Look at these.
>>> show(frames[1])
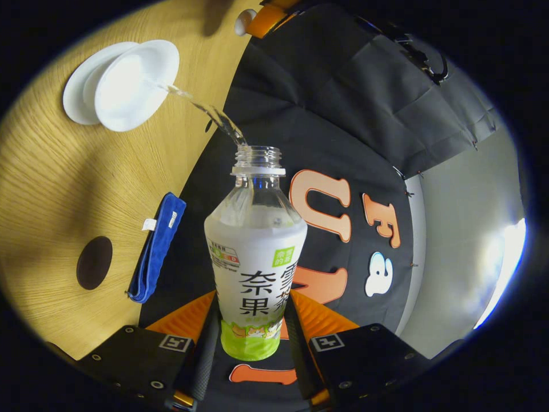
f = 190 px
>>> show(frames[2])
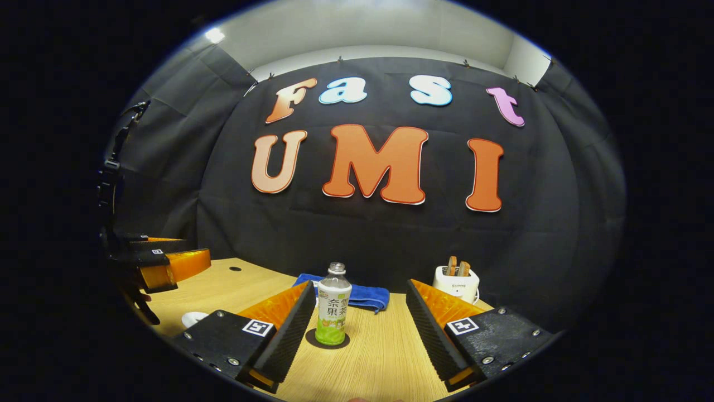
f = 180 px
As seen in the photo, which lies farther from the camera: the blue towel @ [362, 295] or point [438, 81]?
Point [438, 81]
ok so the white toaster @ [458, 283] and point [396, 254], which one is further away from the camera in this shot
Point [396, 254]
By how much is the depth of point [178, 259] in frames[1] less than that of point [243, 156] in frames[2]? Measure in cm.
29.7 centimeters
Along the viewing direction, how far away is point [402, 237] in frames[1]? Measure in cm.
91.0 centimeters
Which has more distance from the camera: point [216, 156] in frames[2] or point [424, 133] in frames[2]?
Point [216, 156] in frames[2]
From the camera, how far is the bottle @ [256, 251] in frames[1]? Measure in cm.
7.7 centimeters
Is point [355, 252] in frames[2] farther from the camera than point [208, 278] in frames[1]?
Yes
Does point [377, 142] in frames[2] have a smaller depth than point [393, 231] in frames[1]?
Yes
